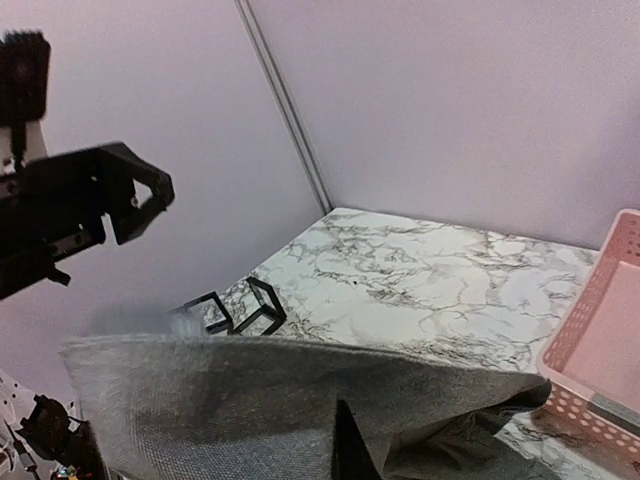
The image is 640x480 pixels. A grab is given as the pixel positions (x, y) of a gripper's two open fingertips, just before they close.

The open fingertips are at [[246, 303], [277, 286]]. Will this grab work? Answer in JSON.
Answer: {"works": true}

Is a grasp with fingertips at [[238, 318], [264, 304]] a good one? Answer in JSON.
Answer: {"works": false, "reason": "finger_hits_object"}

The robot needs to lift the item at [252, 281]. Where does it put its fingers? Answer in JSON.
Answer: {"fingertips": [[252, 302], [278, 288]]}

